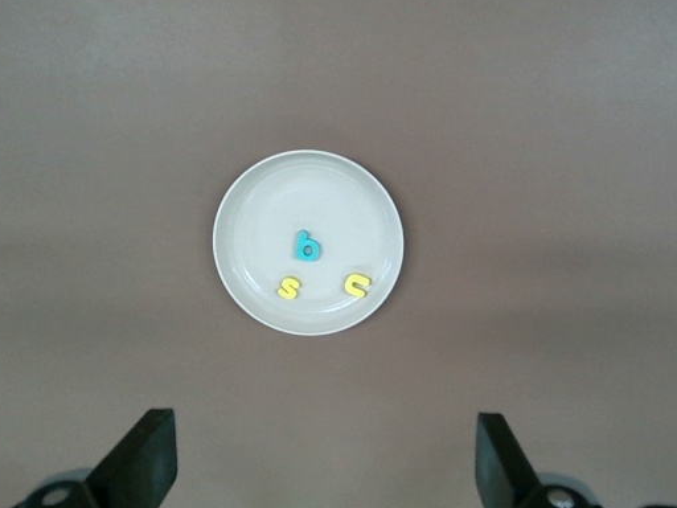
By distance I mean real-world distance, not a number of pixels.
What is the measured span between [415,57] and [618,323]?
0.37m

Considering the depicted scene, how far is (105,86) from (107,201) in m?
0.12

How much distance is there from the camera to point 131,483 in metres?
0.13

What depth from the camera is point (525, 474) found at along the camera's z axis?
11.4 cm

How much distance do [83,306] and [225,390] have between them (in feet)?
0.61

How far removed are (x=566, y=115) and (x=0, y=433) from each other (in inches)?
29.54

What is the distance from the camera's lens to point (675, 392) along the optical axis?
57.6 cm

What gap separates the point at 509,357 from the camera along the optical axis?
1.899 feet

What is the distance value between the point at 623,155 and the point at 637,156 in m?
0.02

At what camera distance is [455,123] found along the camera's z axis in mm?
518

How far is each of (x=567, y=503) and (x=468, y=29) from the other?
48.7 cm

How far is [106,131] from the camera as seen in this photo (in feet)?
1.78

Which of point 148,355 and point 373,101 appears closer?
point 373,101

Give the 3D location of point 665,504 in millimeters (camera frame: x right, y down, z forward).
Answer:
(401, 308, 612)

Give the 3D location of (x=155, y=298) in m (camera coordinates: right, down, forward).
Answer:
(-0.206, 0.049, 0.588)

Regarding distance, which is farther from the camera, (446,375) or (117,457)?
(446,375)

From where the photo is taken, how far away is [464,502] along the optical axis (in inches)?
24.83

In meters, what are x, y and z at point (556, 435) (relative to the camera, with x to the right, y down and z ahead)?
(0.258, 0.216, 0.599)

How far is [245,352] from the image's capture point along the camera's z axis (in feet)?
1.96

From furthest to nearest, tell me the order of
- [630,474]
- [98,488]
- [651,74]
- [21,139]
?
1. [630,474]
2. [21,139]
3. [651,74]
4. [98,488]

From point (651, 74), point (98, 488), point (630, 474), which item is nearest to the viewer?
point (98, 488)

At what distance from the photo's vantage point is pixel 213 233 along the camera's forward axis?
56.4 centimetres
